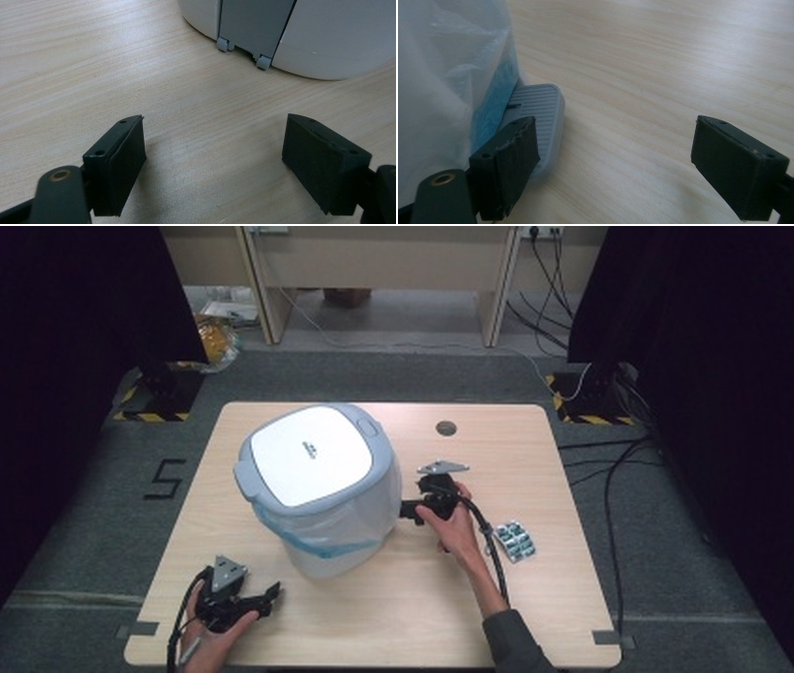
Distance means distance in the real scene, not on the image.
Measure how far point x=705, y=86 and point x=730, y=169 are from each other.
roughly 99 mm
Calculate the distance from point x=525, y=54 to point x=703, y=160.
roughly 196 mm
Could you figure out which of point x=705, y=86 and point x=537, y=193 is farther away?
point x=705, y=86
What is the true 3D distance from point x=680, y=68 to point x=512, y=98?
roughly 135 mm
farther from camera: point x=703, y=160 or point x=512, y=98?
point x=512, y=98
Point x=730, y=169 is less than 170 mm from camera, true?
yes
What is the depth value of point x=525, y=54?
roughly 217 mm
